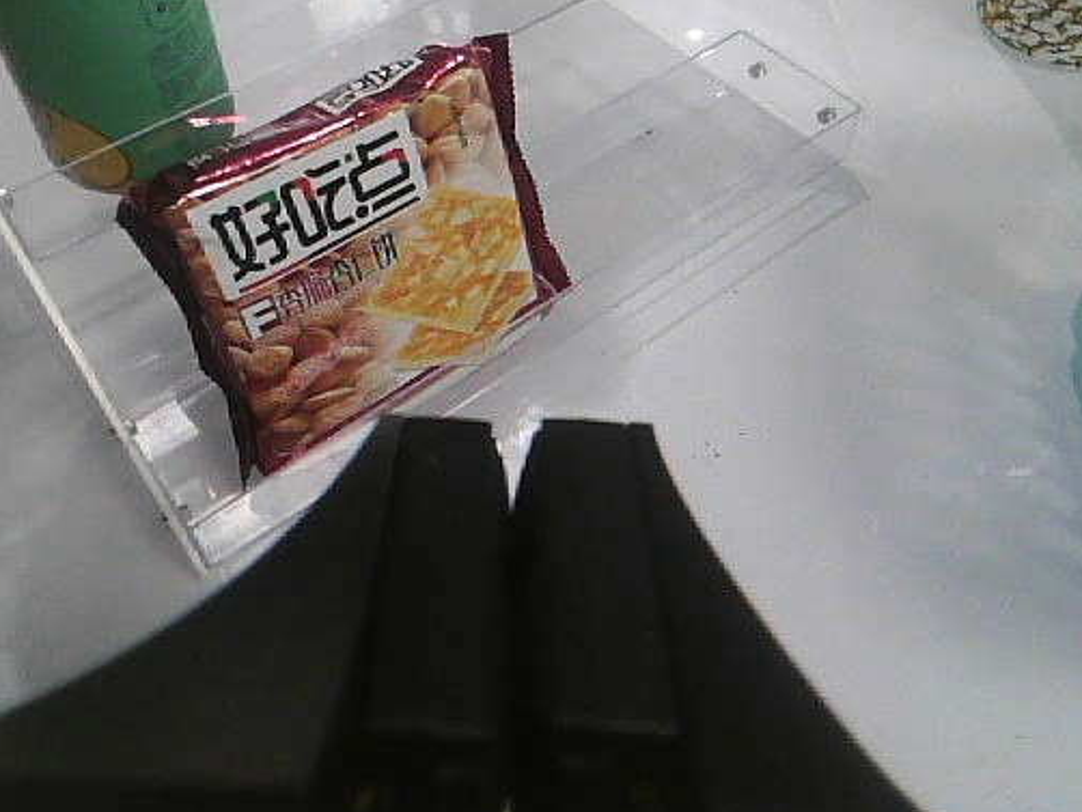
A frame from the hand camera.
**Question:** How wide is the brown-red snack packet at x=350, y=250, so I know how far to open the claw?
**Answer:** 0.137 m

